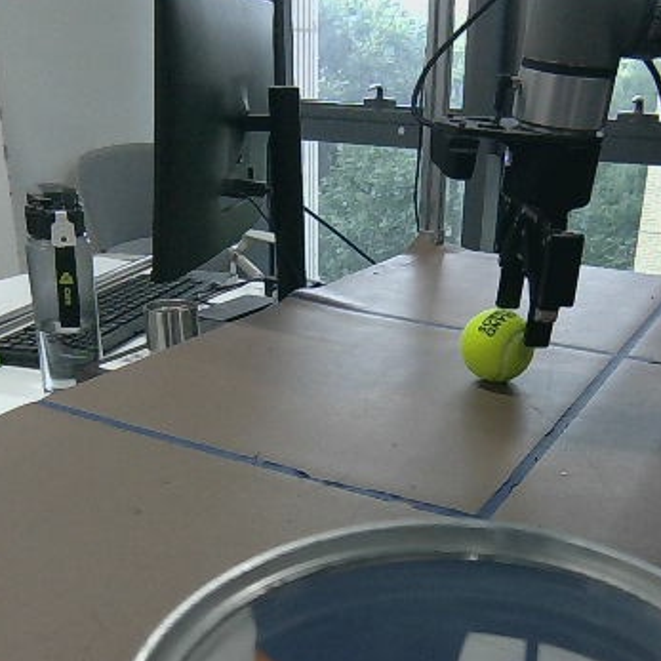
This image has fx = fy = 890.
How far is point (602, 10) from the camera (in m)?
0.627
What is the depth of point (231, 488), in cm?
60.9
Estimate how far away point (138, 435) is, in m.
0.686
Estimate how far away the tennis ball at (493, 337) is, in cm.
80.3
